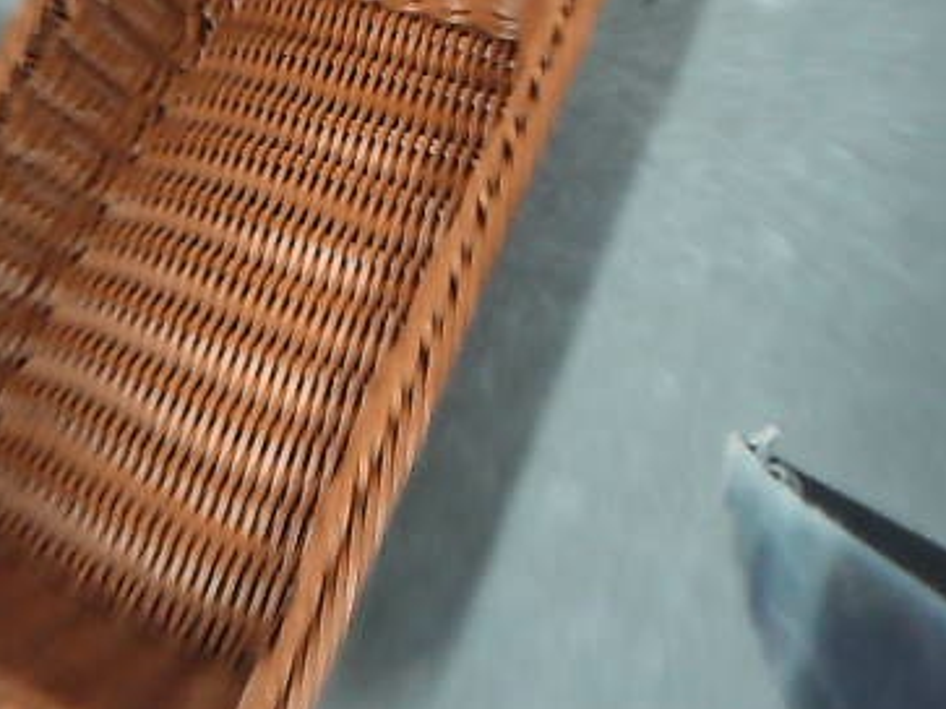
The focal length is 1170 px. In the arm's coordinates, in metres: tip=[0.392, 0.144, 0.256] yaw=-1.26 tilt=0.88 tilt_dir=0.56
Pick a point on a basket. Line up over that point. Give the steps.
Basket: at (220, 295)
Where the gripper would land: (572, 693)
Offset right in the image ≈ -0.106 m
Offset up in the image ≈ 0.125 m
Image right, in the arm's axes = (cos(yaw), sin(yaw)) = (cos(-1.26), sin(-1.26)) = (0.306, -0.952)
Image up, in the arm's axes = (-sin(yaw), cos(yaw)) = (0.952, 0.306)
Move = offset right × image right + offset up × image up = -0.106 × (0.306, -0.952) + 0.125 × (0.952, 0.306) = (0.087, 0.139) m
New position = tip + move = (0.392, 0.144) + (0.087, 0.139) = (0.479, 0.283) m
Length of the move = √(0.087² + 0.139²) = 0.164 m
Lined up to begin with (within 0.02 m)? 0.164 ≥ 0.02, so no
